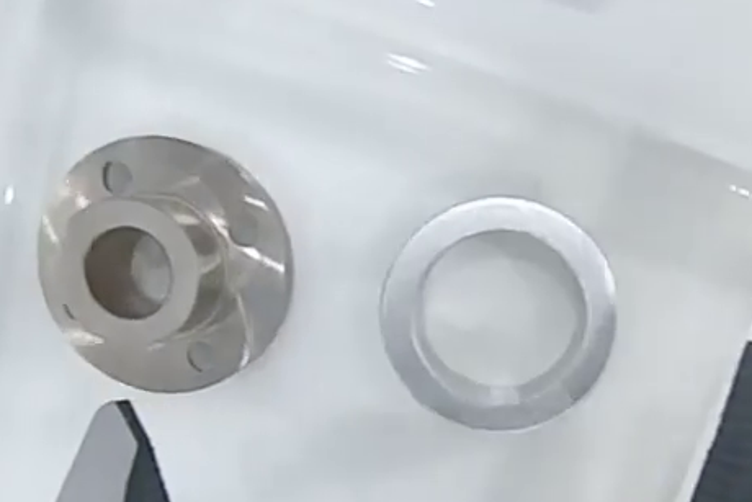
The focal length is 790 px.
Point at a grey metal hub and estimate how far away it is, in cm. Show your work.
Location: (164, 251)
Opposite edges: (165, 136), (165, 391)
Apparent size = 391 - 136 = 255 px
Physical size ~ 5.7 cm
Depth = focal length * physical size / apparent size = 790 * 5.7 / 255 = 17.7 cm
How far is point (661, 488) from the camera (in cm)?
18.6
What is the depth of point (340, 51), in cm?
16.8
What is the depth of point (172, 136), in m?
0.17
